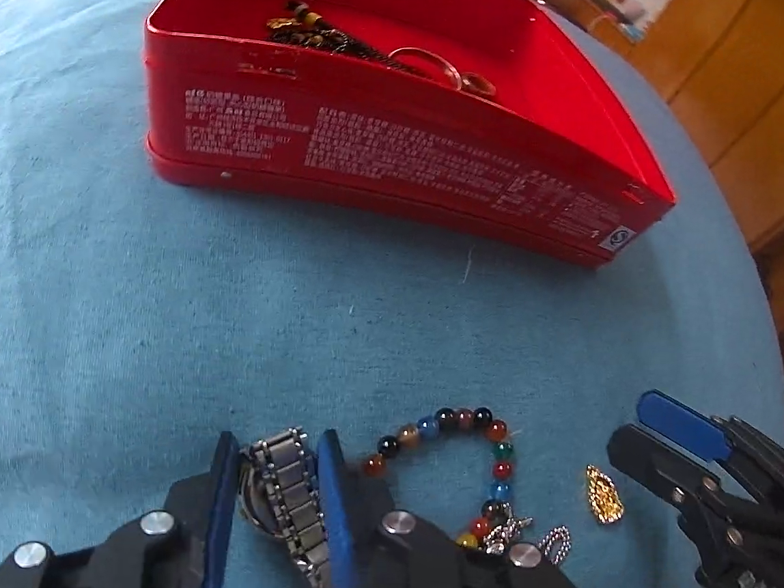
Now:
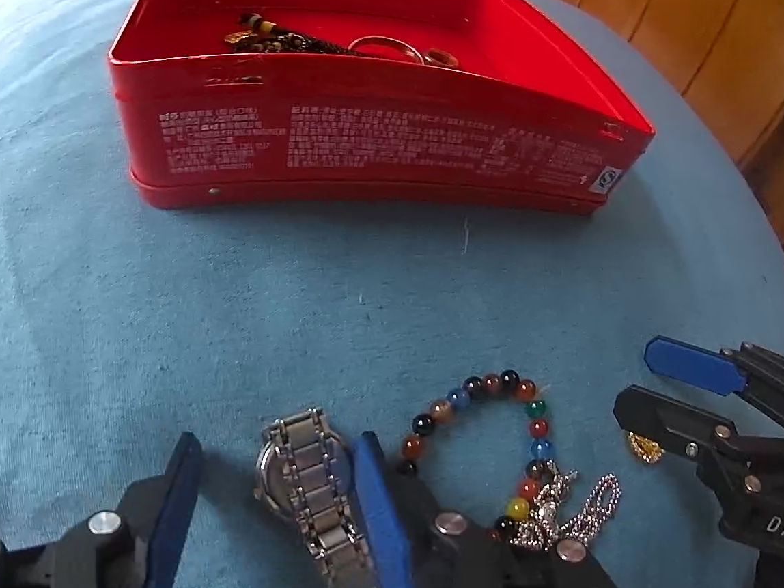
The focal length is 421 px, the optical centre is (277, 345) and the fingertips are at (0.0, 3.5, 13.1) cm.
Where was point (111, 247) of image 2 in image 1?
[113, 212]
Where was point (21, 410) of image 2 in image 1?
out of view
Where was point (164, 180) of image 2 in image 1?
[179, 155]
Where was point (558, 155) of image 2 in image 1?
[575, 205]
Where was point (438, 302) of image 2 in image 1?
[428, 327]
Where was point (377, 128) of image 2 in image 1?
[401, 144]
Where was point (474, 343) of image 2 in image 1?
[455, 375]
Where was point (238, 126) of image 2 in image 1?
[262, 116]
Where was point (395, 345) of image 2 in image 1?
[376, 362]
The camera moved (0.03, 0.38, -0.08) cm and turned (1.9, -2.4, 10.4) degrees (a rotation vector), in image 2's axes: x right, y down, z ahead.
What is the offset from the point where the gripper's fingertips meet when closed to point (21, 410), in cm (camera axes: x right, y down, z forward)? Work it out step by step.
In image 1: out of view, so can't triangulate
Depth by eye ≈ 12.3 cm
Right of the camera ≈ -8.7 cm
Down from the camera ≈ 2.2 cm
From the fingertips = (right, down, depth) − fingertips = (-8.7, 2.2, 12.3) − (0.0, 3.5, 13.1) = (-8.7, -1.3, -0.8) cm
Between the fingers? no
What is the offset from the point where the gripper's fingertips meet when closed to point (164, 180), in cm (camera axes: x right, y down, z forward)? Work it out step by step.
In image 1: (179, 155)
Lens distortion: too large to triangulate
Depth by eye ≈ 14.7 cm
Right of the camera ≈ -4.3 cm
Down from the camera ≈ -6.2 cm
From the fingertips = (right, down, depth) − fingertips = (-4.3, -6.2, 14.7) − (0.0, 3.5, 13.1) = (-4.3, -9.7, 1.6) cm
Between the fingers? no
